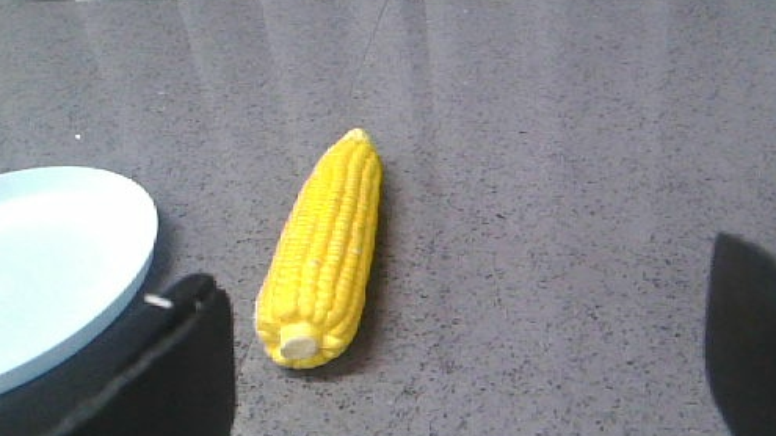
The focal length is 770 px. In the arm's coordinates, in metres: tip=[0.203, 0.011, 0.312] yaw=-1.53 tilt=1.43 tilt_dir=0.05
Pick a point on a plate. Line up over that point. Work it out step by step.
Plate: pixel (49, 262)
Where the gripper would land: below the image
Offset right in the image ≈ -0.257 m
Offset up in the image ≈ 0.262 m
Image right, in the arm's axes = (cos(yaw), sin(yaw)) = (cos(-1.53), sin(-1.53)) = (0.041, -0.999)
Image up, in the arm's axes = (-sin(yaw), cos(yaw)) = (0.999, 0.041)
Move = offset right × image right + offset up × image up = -0.257 × (0.041, -0.999) + 0.262 × (0.999, 0.041) = (0.251, 0.267) m
New position = tip + move = (0.203, 0.011) + (0.251, 0.267) = (0.454, 0.278) m
Distance to move = √(0.251² + 0.267²) = 0.366 m
Lined up to begin with (within 0.02 m)? 0.366 ≥ 0.02, so no
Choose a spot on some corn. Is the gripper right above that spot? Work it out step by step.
Corn: pixel (325, 248)
Where the gripper would land: below the image
Offset right in the image ≈ -0.084 m
Offset up in the image ≈ 0.215 m
Image right, in the arm's axes = (cos(yaw), sin(yaw)) = (cos(-1.53), sin(-1.53)) = (0.041, -0.999)
Image up, in the arm's axes = (-sin(yaw), cos(yaw)) = (0.999, 0.041)
Move = offset right × image right + offset up × image up = -0.084 × (0.041, -0.999) + 0.215 × (0.999, 0.041) = (0.211, 0.093) m
New position = tip + move = (0.203, 0.011) + (0.211, 0.093) = (0.414, 0.104) m
Distance to move = √(0.211² + 0.093²) = 0.231 m
Lined up (within 0.02 m)? 0.231 ≥ 0.02, so no
